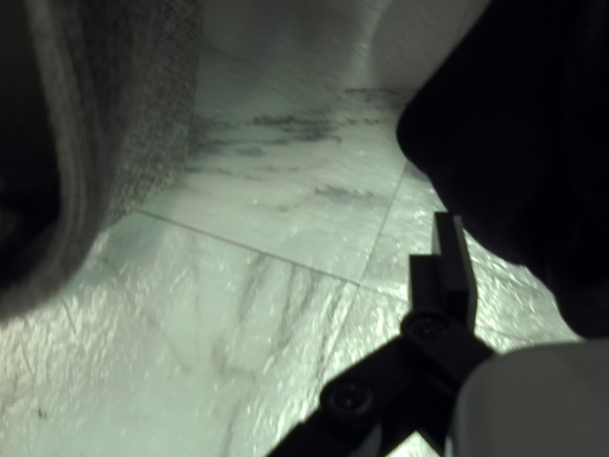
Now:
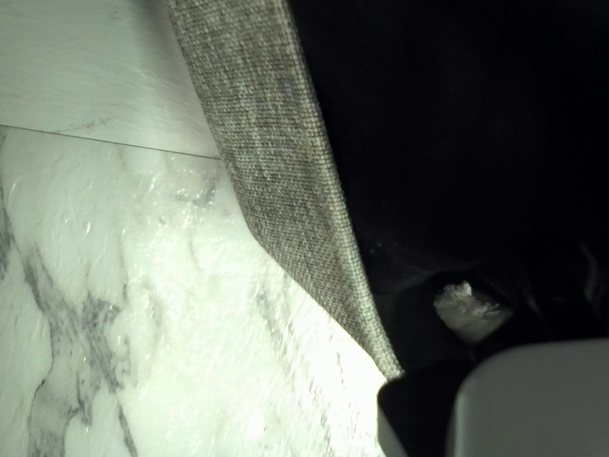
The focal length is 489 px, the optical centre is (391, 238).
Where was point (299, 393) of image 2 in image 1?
out of view
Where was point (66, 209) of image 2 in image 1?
out of view
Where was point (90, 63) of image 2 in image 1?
out of view
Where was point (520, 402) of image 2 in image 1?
on the gripper
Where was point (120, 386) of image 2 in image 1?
out of view
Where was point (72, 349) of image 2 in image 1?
out of view
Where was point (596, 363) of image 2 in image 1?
on the gripper
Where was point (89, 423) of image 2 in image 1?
out of view
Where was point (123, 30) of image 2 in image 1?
out of view
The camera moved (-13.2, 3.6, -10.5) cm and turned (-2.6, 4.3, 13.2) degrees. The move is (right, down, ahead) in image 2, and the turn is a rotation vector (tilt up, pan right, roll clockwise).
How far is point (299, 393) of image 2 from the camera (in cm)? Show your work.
Same point in image 1: out of view, so can't triangulate
Estimated depth ≈ 30.0 cm
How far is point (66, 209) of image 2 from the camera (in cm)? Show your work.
Same point in image 1: out of view, so can't triangulate
Estimated depth ≈ 23.8 cm
